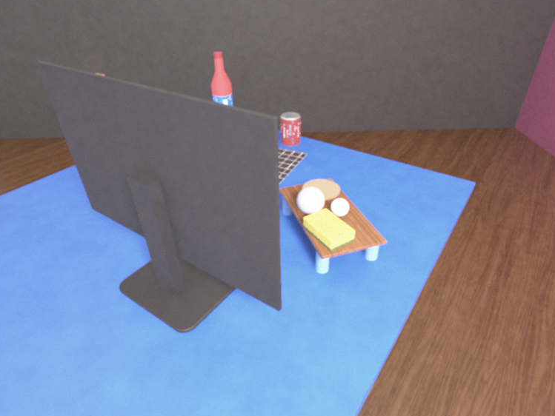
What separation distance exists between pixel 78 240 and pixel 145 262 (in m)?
0.215

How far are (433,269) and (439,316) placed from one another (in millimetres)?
351

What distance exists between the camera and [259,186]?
478 mm

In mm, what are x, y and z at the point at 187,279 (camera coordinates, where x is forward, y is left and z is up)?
(793, 198, -156)

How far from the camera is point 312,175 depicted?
117.4 centimetres

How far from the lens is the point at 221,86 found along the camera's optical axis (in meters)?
1.369

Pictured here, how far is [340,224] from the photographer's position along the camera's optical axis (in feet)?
2.636

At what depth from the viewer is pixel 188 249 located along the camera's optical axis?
0.679 metres

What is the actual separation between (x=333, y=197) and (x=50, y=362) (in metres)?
0.691

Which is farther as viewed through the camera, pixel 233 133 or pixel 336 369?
pixel 336 369

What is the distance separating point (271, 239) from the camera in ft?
1.702

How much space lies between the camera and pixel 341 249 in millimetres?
781

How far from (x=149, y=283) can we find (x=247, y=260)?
317 millimetres

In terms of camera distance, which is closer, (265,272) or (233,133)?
(233,133)

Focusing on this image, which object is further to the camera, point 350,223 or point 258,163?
point 350,223

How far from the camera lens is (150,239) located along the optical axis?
2.264ft

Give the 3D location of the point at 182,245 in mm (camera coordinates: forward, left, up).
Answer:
(684, 179, -71)
